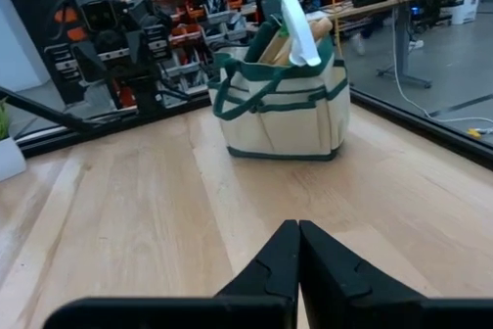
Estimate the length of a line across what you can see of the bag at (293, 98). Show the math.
Real size ~ 16.8 cm
Endpoints: (212, 101), (350, 97)
Size in the image = sqrt((350 - 212)**2 + (101 - 97)**2) = 138 px
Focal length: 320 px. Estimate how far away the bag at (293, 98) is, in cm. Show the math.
Depth = focal length * real size / size in the image = 320 * 16.8 / 138 = 39.0 cm
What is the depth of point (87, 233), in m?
0.390
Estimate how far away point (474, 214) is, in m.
0.299
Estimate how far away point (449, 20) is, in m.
4.207
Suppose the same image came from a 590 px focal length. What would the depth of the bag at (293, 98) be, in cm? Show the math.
Depth = focal length * real size / size in the image = 590 * 16.8 / 138 = 71.8 cm
